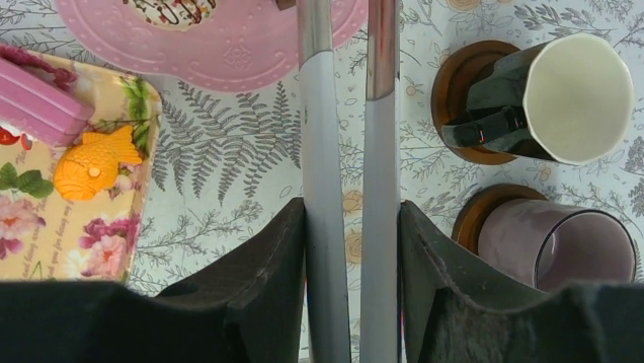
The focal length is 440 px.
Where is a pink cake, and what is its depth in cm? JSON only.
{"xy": [9, 91], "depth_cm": 27.3}
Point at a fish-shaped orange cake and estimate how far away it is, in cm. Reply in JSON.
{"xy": [87, 167], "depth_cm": 29.5}
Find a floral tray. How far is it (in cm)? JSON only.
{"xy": [3, 232], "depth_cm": 29.8}
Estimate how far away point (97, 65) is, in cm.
31.1
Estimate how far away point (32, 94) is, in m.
0.28
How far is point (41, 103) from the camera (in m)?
0.28
